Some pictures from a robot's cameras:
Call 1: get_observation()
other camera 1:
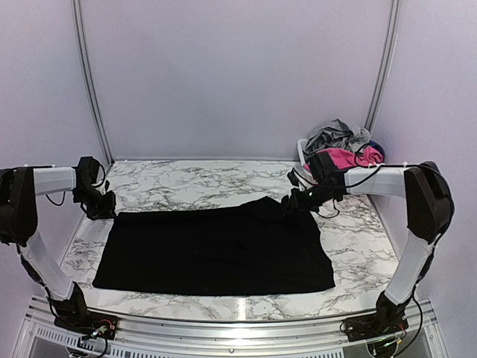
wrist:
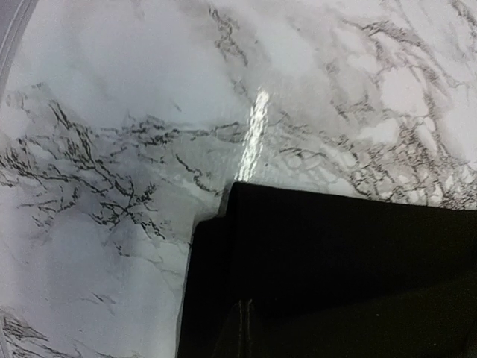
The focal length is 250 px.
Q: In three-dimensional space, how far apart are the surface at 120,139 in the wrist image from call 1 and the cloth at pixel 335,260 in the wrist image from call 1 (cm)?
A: 14.4
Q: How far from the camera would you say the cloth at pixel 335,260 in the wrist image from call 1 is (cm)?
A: 14.7
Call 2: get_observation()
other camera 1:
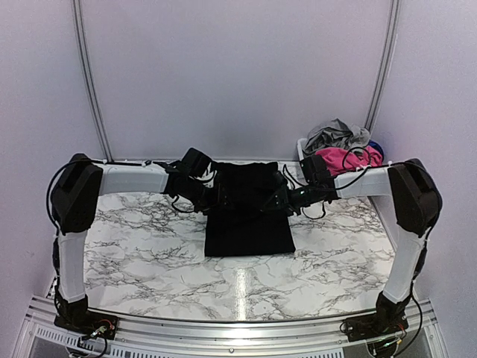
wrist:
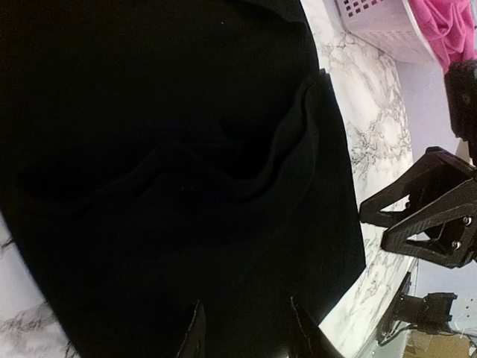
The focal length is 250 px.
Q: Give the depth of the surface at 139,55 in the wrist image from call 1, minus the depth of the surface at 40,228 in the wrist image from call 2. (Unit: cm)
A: 2.2
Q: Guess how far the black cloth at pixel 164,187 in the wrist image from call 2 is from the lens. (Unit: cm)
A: 13.1
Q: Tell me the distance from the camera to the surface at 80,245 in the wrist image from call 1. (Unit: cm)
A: 11.8
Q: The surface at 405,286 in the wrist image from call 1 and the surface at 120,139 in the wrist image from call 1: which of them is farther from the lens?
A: surface at 405,286 in the wrist image from call 1
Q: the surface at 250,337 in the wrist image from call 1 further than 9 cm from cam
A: nope
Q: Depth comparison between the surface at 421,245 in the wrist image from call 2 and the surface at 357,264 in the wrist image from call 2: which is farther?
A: surface at 357,264 in the wrist image from call 2
